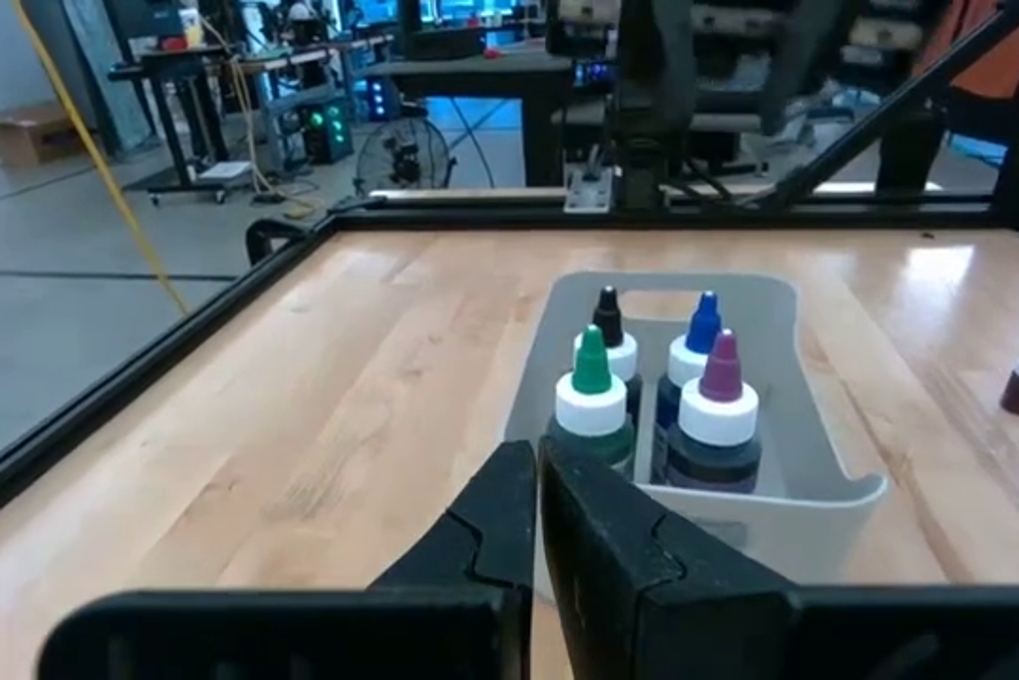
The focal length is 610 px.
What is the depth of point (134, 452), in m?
0.393
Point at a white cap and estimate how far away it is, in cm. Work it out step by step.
Position in the image: (719, 424)
Edges: (680, 410), (757, 416)
Apparent span = √((757 - 680)² + (416 - 410)²) = 77 px
Physical span ≈ 2.8 cm
Depth = focal length · physical span / apparent span = 610 · 2.8 / 77 = 22.2 cm
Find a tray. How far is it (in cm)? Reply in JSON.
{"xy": [795, 526], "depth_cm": 20.7}
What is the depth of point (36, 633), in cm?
27.8
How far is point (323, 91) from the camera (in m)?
4.071
